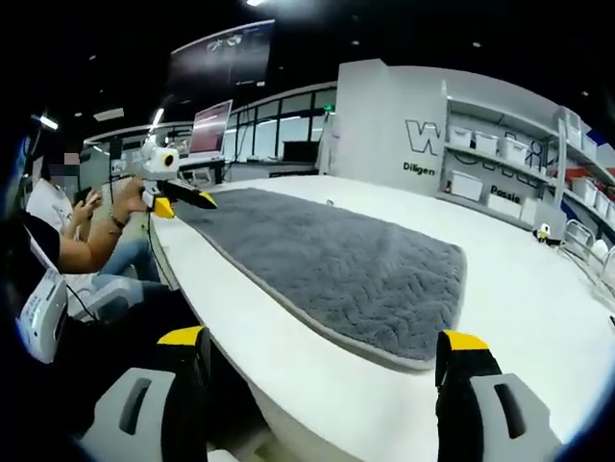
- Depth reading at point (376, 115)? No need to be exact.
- Along the camera's viewing axis, point (376, 115) is 2.5 m out.
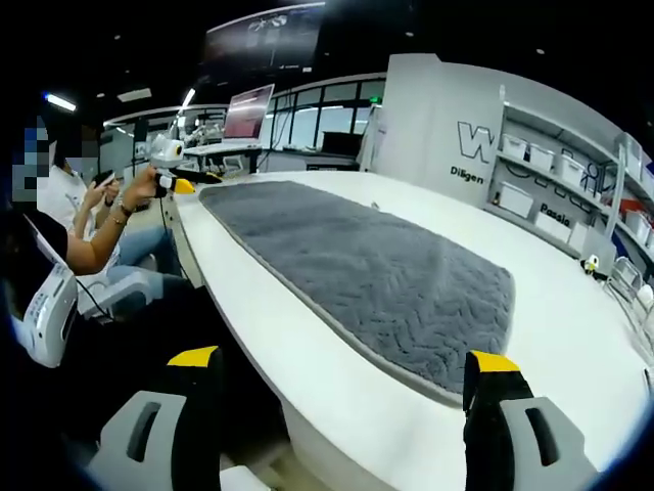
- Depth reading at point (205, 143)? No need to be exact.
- Along the camera's viewing axis, point (205, 143) is 3.4 m out.
